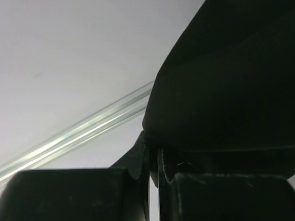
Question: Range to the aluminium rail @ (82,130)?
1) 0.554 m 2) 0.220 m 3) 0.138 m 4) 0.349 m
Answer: 4

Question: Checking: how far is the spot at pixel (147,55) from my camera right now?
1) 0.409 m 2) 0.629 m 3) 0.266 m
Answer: 3

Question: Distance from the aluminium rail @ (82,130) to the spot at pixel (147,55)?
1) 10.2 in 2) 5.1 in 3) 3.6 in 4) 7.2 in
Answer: 4

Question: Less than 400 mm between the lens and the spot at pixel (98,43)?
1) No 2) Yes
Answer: 2

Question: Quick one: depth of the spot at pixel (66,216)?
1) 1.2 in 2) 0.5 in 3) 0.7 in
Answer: 1

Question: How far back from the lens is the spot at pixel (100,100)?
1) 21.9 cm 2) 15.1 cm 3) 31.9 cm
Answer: 3

